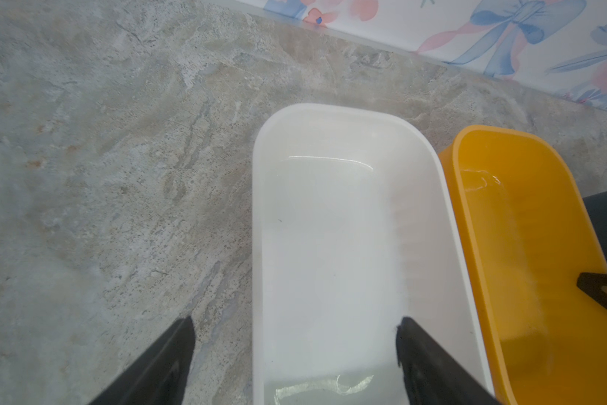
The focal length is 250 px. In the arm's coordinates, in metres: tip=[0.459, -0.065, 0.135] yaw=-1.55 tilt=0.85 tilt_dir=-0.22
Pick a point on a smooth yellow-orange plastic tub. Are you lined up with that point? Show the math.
Smooth yellow-orange plastic tub: at (561, 348)
Going straight down, the gripper lands at: (254, 309)
Gap right in the picture ≈ 0.296 m
Gap up in the picture ≈ -0.038 m
Picture right, in the arm's axes = (cos(yaw), sin(yaw)) = (cos(-1.55), sin(-1.55)) = (0.021, -1.000)
Picture up, in the arm's axes = (-sin(yaw), cos(yaw)) = (1.000, 0.021)
Move = gap right × picture right + gap up × picture up = 0.296 × (0.021, -1.000) + (-0.038) × (1.000, 0.021) = (-0.032, -0.297) m
Goal = tip + move = (0.459, -0.065) + (-0.032, -0.297) = (0.427, -0.362) m
Length of the move = √((-0.032)² + (-0.297)²) = 0.299 m
Lined up (within 0.02 m)? 0.299 ≥ 0.02, so no
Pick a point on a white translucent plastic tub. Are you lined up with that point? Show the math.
White translucent plastic tub: at (358, 255)
Going straight down, the gripper lands at: (254, 309)
Gap right in the picture ≈ 0.095 m
Gap up in the picture ≈ 0.041 m
Picture right, in the arm's axes = (cos(yaw), sin(yaw)) = (cos(-1.55), sin(-1.55)) = (0.021, -1.000)
Picture up, in the arm's axes = (-sin(yaw), cos(yaw)) = (1.000, 0.021)
Move = gap right × picture right + gap up × picture up = 0.095 × (0.021, -1.000) + 0.041 × (1.000, 0.021) = (0.043, -0.094) m
Goal = tip + move = (0.459, -0.065) + (0.043, -0.094) = (0.502, -0.159) m
Length of the move = √(0.043² + (-0.094)²) = 0.103 m
Lined up (within 0.02 m)? 0.103 ≥ 0.02, so no
